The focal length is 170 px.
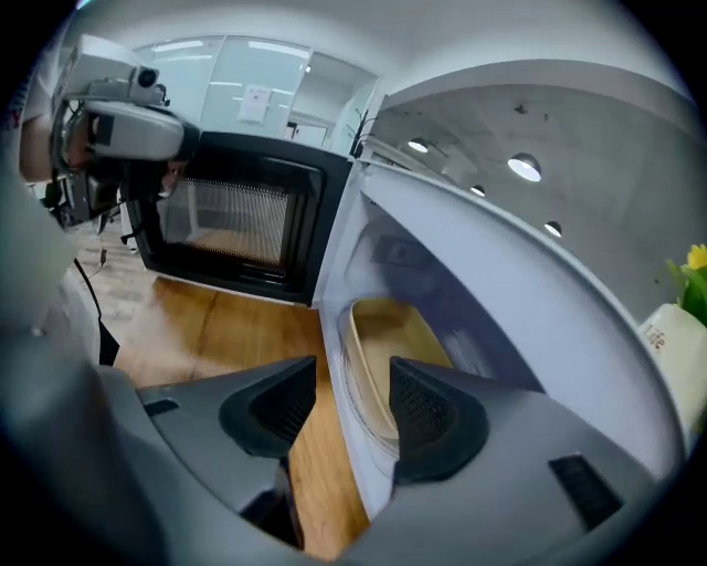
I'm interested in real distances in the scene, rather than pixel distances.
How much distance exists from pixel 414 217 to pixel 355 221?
0.338 feet

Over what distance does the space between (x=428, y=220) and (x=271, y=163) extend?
165 mm

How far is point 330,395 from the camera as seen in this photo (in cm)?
19.5

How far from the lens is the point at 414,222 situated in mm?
95

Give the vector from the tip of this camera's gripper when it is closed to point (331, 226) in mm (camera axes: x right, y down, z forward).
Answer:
(-21, -119, 91)

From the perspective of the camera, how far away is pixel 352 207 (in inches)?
6.99

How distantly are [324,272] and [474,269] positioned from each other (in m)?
0.20

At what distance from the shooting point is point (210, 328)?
19.8 centimetres

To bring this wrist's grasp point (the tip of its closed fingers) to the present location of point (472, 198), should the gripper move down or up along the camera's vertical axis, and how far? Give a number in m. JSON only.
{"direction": "up", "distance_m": 0.089}

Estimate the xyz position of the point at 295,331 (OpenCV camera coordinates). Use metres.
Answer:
(-0.093, 0.081, 0.249)

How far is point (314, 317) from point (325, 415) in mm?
150

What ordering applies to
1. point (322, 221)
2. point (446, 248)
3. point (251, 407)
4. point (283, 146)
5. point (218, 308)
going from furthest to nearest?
point (218, 308) → point (322, 221) → point (283, 146) → point (446, 248) → point (251, 407)

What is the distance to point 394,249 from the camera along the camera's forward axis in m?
0.25

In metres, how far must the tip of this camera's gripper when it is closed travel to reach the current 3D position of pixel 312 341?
0.16

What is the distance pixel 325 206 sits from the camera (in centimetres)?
18.2

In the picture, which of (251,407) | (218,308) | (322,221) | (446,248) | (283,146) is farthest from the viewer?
(218,308)

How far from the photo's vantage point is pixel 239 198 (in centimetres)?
16.8

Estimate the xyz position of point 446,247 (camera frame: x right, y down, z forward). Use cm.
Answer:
(4.5, -1.6, 7.5)

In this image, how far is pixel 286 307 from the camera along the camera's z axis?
273 mm

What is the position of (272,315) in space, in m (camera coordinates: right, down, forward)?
(-0.135, 0.058, 0.254)

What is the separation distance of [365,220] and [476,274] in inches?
5.81

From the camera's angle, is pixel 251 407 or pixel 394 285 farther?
pixel 394 285

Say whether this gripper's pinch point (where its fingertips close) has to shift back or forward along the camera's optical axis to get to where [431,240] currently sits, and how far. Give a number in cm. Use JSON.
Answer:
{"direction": "back", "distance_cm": 2.3}

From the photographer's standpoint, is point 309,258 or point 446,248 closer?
point 446,248

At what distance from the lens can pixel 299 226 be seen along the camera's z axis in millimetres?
199

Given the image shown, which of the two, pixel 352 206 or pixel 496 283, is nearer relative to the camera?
pixel 496 283

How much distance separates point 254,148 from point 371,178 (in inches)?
4.92
